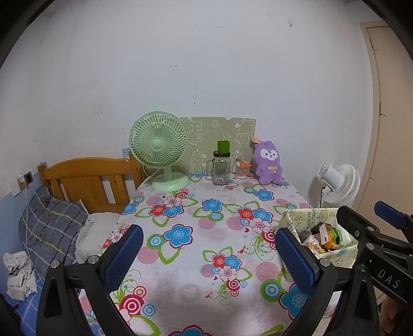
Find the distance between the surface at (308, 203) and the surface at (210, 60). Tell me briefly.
~0.750 meters
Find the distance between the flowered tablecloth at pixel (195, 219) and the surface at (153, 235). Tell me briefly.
~0.140 meters
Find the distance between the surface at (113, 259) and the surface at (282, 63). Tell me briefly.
~0.927 meters
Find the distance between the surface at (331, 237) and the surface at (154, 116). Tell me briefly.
~0.607 meters
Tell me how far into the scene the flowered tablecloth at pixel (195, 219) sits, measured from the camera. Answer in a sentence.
The depth is 0.481 meters.
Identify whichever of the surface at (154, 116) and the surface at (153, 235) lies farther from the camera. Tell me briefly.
the surface at (154, 116)
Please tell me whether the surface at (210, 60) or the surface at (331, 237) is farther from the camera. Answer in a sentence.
The more distant is the surface at (210, 60).
